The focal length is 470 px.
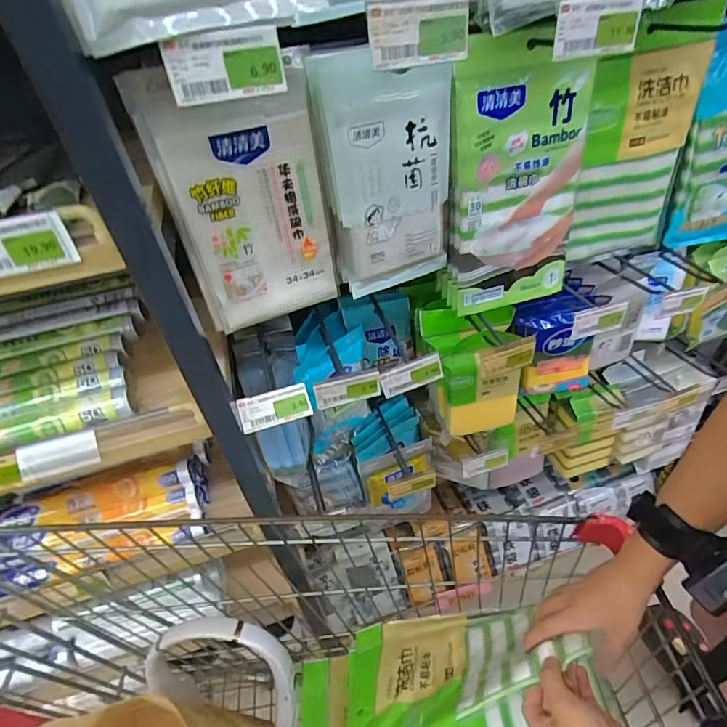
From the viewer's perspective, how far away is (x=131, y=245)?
0.400 meters

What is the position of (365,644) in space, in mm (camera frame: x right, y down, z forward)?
(5, 392, 634)

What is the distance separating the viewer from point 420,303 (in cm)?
77.3

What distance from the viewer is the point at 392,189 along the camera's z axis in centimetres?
53.2

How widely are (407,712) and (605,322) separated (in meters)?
0.538

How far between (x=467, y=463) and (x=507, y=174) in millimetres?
432

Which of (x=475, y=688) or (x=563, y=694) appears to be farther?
(x=475, y=688)

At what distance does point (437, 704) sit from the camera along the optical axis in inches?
18.55

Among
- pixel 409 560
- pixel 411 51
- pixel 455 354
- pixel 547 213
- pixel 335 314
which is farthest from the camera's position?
pixel 409 560

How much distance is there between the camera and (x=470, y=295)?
2.103 feet

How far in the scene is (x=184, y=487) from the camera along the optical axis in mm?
706

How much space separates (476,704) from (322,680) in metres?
0.364

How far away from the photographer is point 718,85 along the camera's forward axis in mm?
615

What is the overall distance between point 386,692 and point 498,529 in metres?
0.633

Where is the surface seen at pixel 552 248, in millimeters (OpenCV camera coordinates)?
(258, -155, 636)

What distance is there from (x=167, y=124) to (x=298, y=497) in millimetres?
665

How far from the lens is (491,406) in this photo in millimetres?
735

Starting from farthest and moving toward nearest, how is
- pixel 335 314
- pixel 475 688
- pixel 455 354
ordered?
1. pixel 335 314
2. pixel 455 354
3. pixel 475 688

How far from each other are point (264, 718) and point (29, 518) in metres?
0.449

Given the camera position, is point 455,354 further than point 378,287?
Yes

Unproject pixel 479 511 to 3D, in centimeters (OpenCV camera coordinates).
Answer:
(31.3, 39.7, 121.9)

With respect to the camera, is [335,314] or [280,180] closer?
[280,180]

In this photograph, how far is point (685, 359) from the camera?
0.930 m
